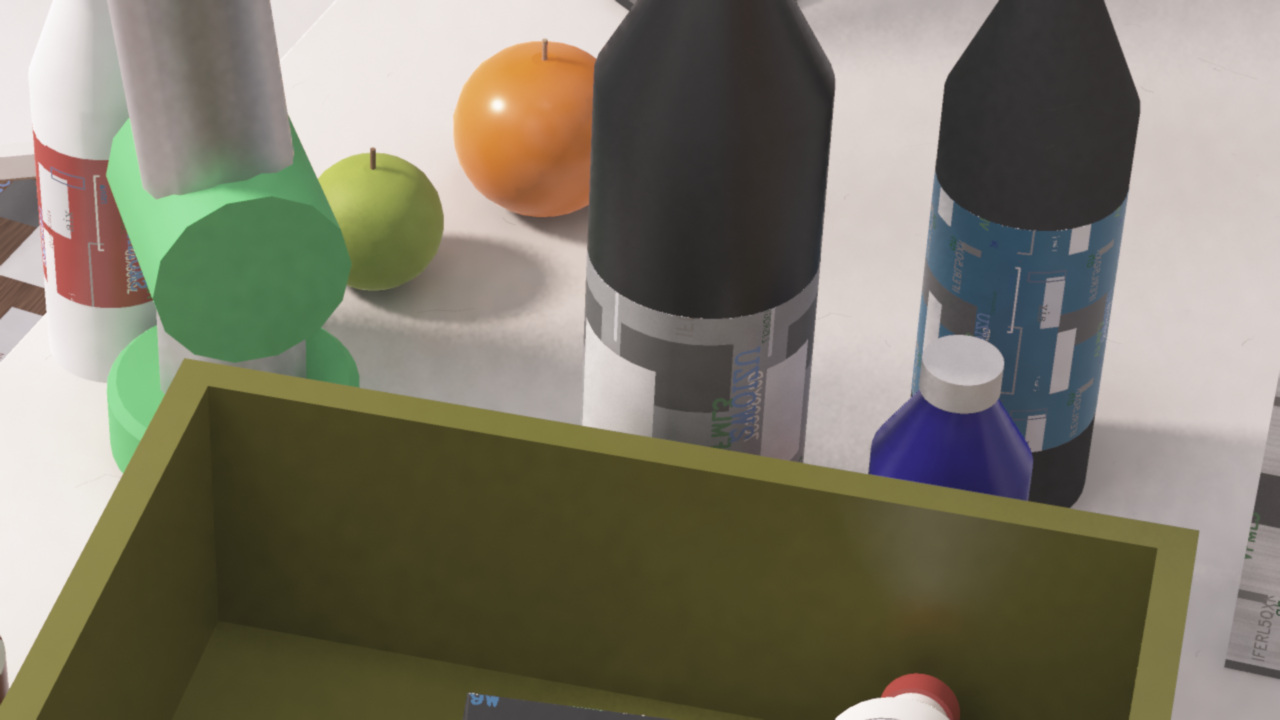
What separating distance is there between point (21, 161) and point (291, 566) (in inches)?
41.93

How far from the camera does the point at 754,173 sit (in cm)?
128.6

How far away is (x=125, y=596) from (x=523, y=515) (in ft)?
0.511

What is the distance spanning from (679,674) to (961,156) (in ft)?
0.739

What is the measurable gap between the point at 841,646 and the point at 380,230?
32.0 cm

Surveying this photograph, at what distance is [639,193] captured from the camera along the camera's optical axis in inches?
51.15

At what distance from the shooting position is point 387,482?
134.7cm

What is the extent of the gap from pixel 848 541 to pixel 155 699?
263 millimetres

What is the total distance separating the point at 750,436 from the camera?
53.68 inches

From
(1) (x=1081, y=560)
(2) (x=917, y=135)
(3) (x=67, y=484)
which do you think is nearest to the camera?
(1) (x=1081, y=560)

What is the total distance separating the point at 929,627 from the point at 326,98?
0.503 m

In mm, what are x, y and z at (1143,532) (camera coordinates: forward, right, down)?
(1292, 180, 62)

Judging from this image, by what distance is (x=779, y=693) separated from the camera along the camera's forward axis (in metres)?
1.367

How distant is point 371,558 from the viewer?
1372 mm

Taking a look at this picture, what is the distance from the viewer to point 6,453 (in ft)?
4.885

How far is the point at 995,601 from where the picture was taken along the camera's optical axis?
4.320 ft

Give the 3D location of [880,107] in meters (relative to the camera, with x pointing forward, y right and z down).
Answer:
(1.716, 0.114, -0.120)

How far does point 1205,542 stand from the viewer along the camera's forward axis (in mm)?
1474

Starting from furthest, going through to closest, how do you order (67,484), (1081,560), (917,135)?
(917,135) > (67,484) > (1081,560)

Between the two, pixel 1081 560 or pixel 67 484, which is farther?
pixel 67 484

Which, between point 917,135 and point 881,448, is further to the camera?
point 917,135

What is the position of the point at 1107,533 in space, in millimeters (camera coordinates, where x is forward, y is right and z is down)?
(1291, 167, 62)
